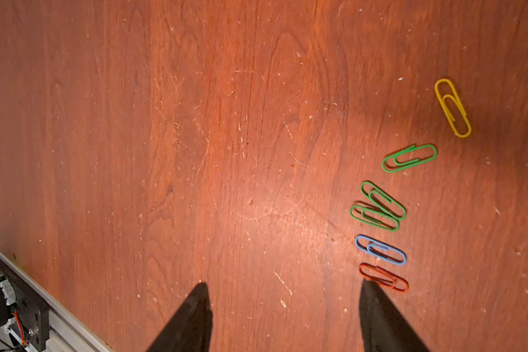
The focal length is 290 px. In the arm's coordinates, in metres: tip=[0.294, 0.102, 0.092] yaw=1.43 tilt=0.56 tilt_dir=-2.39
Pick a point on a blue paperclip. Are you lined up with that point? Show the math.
Blue paperclip: at (377, 248)
Going straight down, the gripper lands at: (352, 211)
Gap right in the picture: about 0.015 m
Gap up in the picture: about -0.018 m
Picture right, in the arm's axes = (cos(yaw), sin(yaw)) = (cos(1.43), sin(1.43)) = (0.140, 0.990)
Picture up, in the arm's axes = (-sin(yaw), cos(yaw)) = (-0.990, 0.140)
Move = gap right * picture right + gap up * picture up = 0.015 * (0.140, 0.990) + (-0.018) * (-0.990, 0.140) = (0.020, 0.012) m
Target = tip + move = (0.294, 0.102) + (0.020, 0.012) = (0.314, 0.114) m
Length of the move = sqrt(0.020^2 + 0.012^2) = 0.023 m
Lined up (within 0.02 m)? 0.023 >= 0.02, so no
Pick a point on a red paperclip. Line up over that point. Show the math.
Red paperclip: at (391, 278)
Going straight down, the gripper lands at: (352, 211)
Gap right in the picture: about 0.024 m
Gap up in the picture: about -0.033 m
Picture right, in the arm's axes = (cos(yaw), sin(yaw)) = (cos(1.43), sin(1.43)) = (0.140, 0.990)
Picture up, in the arm's axes = (-sin(yaw), cos(yaw)) = (-0.990, 0.140)
Move = gap right * picture right + gap up * picture up = 0.024 * (0.140, 0.990) + (-0.033) * (-0.990, 0.140) = (0.036, 0.019) m
Target = tip + move = (0.294, 0.102) + (0.036, 0.019) = (0.330, 0.121) m
Length of the move = sqrt(0.036^2 + 0.019^2) = 0.041 m
Lined up before the move (within 0.02 m)? 0.041 >= 0.02, so no
